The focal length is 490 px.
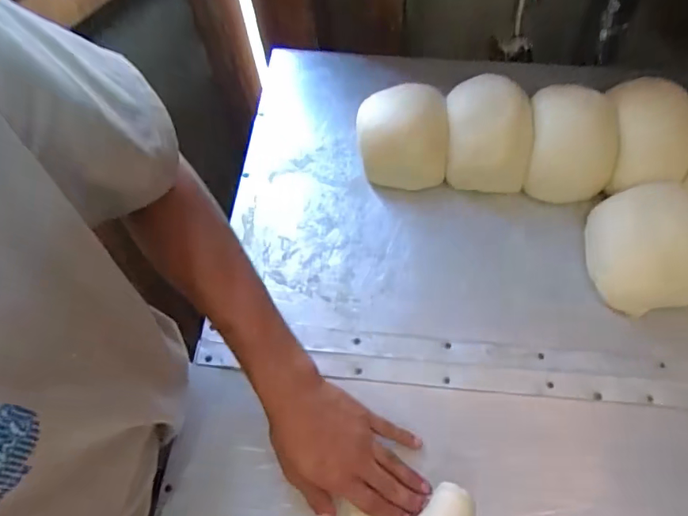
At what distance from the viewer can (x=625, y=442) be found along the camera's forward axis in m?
0.450

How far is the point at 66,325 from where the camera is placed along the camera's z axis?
9.83 inches

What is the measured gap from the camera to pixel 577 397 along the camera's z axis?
47.1 cm

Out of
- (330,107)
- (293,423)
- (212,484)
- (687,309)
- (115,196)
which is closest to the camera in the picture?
(115,196)

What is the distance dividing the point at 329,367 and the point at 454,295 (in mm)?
156

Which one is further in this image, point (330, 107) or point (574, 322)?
point (330, 107)

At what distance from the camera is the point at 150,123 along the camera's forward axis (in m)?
0.334

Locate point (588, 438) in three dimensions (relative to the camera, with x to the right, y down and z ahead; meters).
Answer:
(0.228, 0.168, 0.454)

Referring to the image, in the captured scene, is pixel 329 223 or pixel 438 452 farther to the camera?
pixel 329 223

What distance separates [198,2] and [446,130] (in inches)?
13.66

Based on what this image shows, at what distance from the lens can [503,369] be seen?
0.486 m

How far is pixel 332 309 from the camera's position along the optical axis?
0.528 metres

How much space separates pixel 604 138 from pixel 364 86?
29.7cm

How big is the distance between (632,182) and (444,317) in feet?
0.854

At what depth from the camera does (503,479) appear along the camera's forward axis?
43.8 centimetres

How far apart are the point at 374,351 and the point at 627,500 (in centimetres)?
26.0

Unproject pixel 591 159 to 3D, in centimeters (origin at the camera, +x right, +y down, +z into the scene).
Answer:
(27.7, -11.0, 54.4)

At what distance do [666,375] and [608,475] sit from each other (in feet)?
0.383

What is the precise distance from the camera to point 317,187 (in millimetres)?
599

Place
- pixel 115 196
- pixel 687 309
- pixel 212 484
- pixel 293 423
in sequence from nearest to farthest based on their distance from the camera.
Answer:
pixel 115 196
pixel 293 423
pixel 212 484
pixel 687 309

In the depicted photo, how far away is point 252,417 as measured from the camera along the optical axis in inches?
18.57

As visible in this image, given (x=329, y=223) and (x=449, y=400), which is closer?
(x=449, y=400)

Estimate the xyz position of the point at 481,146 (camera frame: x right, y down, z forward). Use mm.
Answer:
(156, -127, 554)
